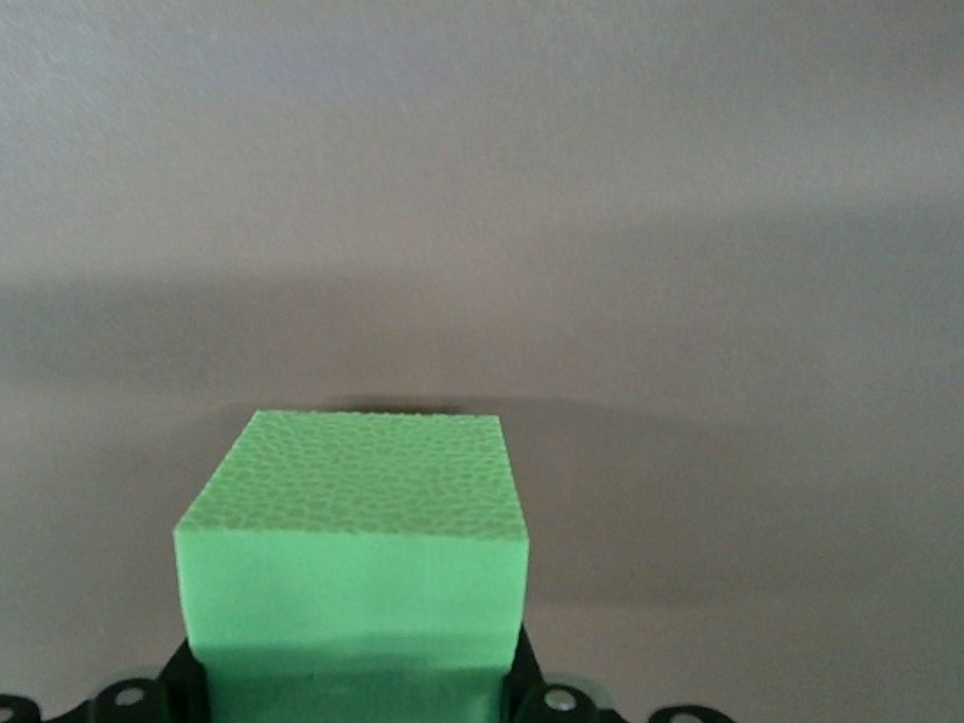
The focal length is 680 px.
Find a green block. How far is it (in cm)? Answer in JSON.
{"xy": [352, 544], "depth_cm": 11.4}
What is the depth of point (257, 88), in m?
0.166
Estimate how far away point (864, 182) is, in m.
0.170
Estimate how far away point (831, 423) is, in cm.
19.3
